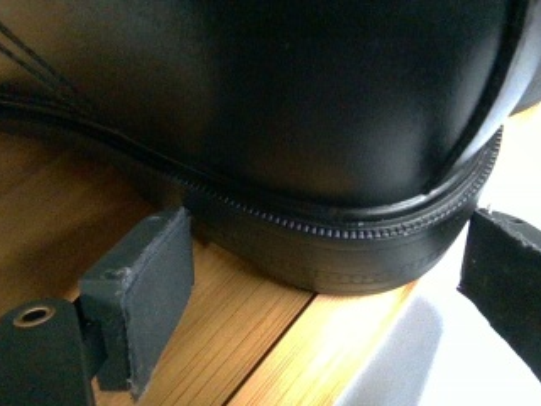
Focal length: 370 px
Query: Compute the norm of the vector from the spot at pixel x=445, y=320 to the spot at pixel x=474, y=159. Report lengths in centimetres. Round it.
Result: The distance is about 5 cm.
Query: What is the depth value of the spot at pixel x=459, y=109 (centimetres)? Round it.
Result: About 7 cm.
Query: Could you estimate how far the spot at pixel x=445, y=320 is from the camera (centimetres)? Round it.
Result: The spot at pixel x=445, y=320 sits about 11 cm away.
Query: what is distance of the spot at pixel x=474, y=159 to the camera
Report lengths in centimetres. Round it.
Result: It's roughly 7 cm from the lens.
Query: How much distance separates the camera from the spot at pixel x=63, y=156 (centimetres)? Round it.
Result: Roughly 14 cm from the viewpoint.
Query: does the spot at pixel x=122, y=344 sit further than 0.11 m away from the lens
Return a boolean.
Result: false
